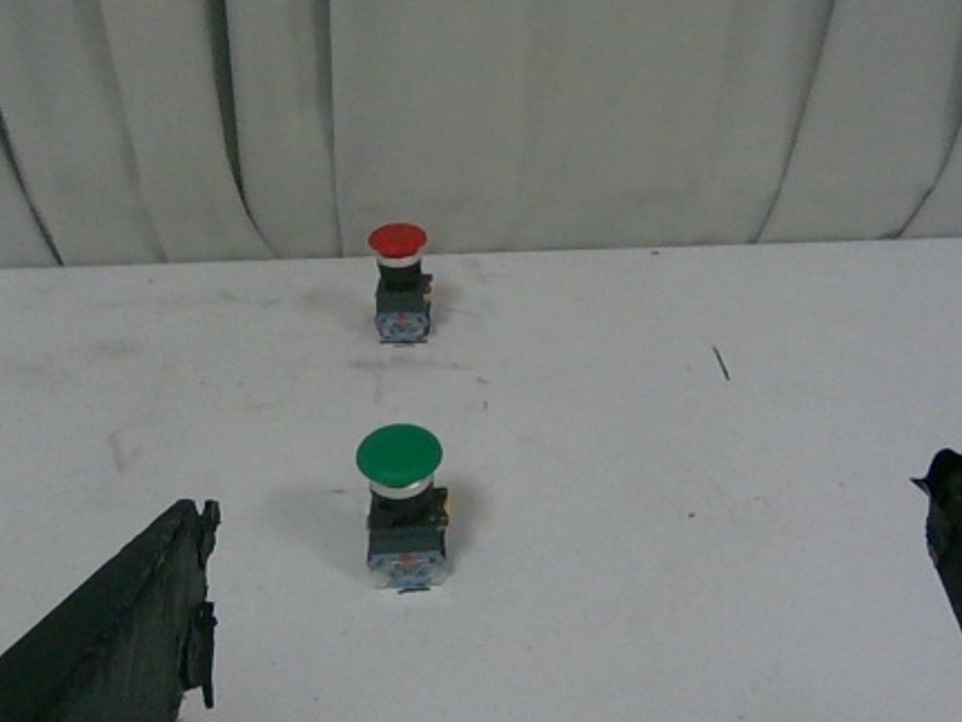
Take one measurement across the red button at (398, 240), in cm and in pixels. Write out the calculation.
Real size ~ 3.6 cm
Edge pixels: (368, 240), (424, 240)
Apparent size = 424 - 368 = 56 px
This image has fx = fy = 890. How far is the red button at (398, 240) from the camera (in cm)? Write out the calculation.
Distance = focal length * real size / apparent size = 890 * 3.6 / 56 = 57.2 cm
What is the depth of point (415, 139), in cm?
63.7
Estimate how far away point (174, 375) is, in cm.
57.7
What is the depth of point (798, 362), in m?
0.572
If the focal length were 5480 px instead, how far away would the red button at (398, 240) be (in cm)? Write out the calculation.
Distance = focal length * real size / apparent size = 5480 * 3.6 / 56 = 352.3 cm
